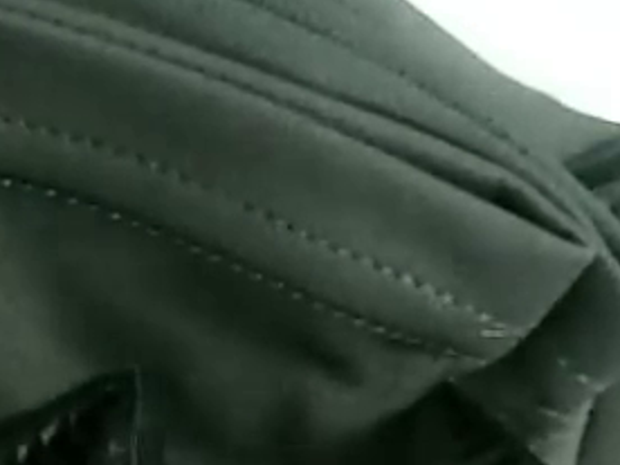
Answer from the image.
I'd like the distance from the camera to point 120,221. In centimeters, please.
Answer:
12.4 cm
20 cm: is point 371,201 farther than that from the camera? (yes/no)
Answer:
no
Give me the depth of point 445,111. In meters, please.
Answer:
0.127 m
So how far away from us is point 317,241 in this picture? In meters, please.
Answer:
0.123 m
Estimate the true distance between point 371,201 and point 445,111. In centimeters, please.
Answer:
1.5 cm
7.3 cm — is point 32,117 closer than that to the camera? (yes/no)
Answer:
no
